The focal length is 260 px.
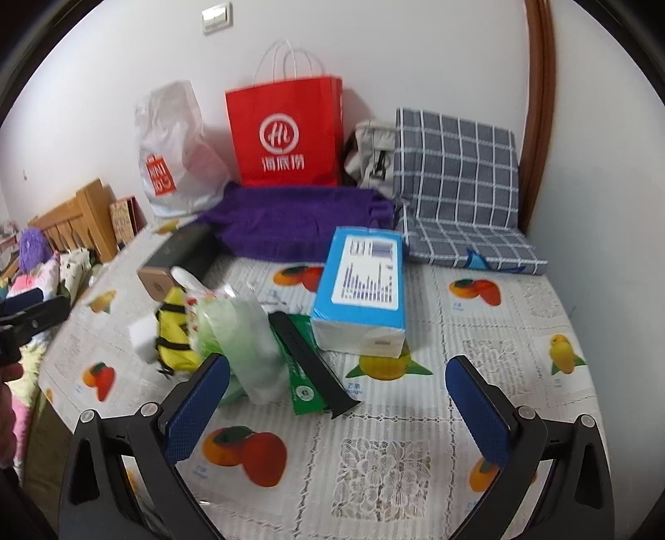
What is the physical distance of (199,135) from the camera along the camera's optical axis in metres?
0.449

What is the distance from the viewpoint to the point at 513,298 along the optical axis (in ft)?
1.021

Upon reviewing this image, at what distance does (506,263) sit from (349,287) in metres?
0.271

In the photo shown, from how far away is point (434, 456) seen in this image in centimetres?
17.6

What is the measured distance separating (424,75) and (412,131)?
0.226 metres

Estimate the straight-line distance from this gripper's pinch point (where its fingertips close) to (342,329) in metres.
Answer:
0.106

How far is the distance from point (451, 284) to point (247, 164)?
19.00 inches

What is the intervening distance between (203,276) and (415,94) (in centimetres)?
58.8

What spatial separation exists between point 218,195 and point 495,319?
598 millimetres

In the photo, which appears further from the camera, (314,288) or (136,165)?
(136,165)

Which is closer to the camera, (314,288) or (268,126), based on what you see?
(314,288)

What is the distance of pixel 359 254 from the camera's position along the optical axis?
0.972 feet

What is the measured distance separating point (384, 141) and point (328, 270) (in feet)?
1.086

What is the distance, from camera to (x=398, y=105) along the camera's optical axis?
484 millimetres

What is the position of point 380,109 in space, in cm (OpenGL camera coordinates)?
(10.2, 40.9, -49.7)

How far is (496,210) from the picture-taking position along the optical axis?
424 millimetres

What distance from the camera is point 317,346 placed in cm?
26.8

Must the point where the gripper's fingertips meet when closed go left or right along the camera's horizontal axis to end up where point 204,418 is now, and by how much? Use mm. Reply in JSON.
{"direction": "left", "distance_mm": 52}

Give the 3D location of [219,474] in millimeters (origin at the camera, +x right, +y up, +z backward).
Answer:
(-107, -173, -164)

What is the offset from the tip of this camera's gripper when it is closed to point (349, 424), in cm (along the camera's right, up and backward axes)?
(0.9, -9.2, -7.8)

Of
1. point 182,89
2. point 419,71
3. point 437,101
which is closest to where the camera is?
point 182,89

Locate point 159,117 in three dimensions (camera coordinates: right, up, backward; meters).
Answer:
(-0.368, 0.342, -0.349)

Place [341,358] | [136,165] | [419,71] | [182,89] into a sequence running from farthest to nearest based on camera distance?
[136,165], [419,71], [182,89], [341,358]

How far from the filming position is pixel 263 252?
0.380m

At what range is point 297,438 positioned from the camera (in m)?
0.198

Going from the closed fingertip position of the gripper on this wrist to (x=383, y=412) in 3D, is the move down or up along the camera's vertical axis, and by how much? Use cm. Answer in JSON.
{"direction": "down", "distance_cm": 8.4}

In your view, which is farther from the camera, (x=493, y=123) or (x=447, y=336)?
(x=493, y=123)
